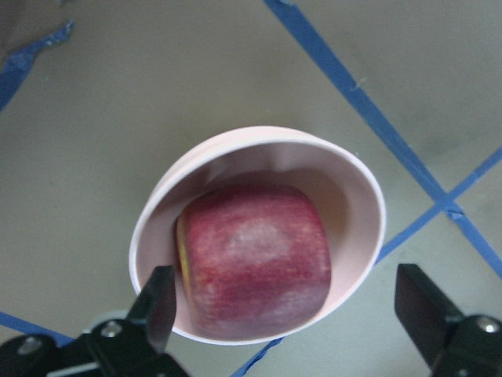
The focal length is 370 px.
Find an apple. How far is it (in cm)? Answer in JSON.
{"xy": [253, 250], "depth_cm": 16.0}
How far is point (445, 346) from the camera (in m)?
0.103
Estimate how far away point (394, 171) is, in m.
0.233
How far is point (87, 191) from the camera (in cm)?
19.5
